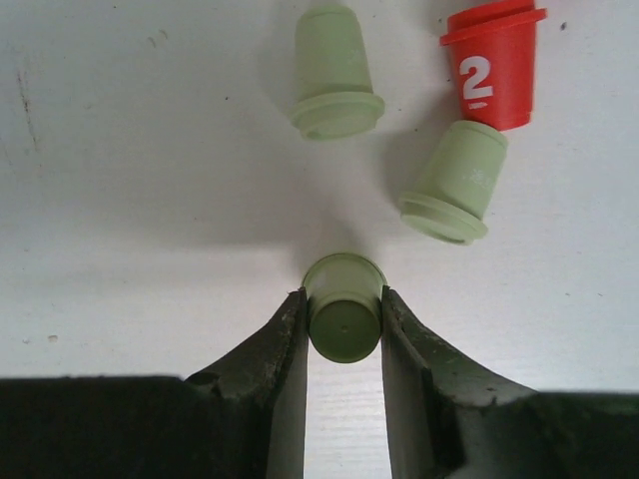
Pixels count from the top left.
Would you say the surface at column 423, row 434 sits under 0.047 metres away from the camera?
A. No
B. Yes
A
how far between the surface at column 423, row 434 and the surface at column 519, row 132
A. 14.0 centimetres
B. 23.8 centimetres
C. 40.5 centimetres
A
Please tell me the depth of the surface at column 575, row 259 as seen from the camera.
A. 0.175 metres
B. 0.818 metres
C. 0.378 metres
A
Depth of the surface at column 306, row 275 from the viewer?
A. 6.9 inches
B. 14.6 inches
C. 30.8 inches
A
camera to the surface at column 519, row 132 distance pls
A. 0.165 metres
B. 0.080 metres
A
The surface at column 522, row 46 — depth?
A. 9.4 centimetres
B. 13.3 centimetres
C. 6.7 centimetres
B
